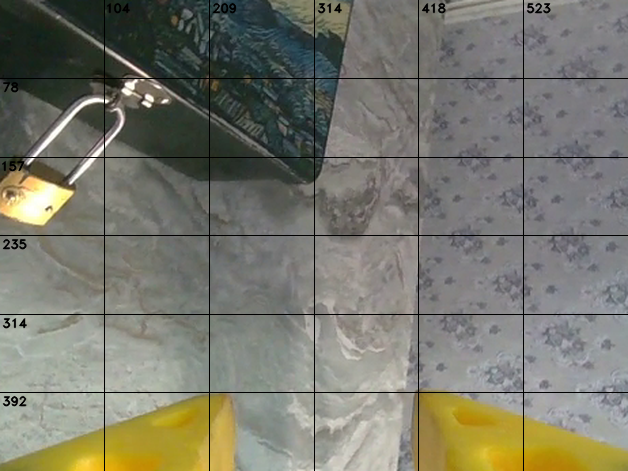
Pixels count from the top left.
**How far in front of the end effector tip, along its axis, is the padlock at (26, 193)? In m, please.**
0.143 m.

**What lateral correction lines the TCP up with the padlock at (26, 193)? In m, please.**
Left by 0.128 m.

